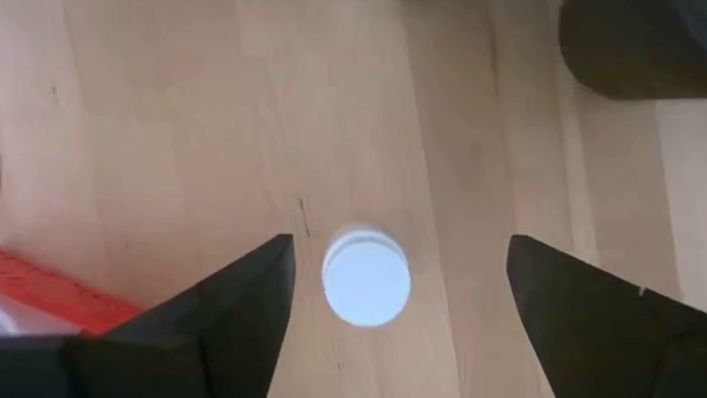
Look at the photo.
Q: How far does the camera sit from the point at column 74, row 236? Answer in m.
A: 0.230 m.
Q: Find the difference in distance from the camera, the point at column 513, row 51 versus the point at column 281, row 283. Answer in m.
A: 0.135 m.
Q: what depth is the point at column 74, row 278 at
Answer in m.
A: 0.230 m.
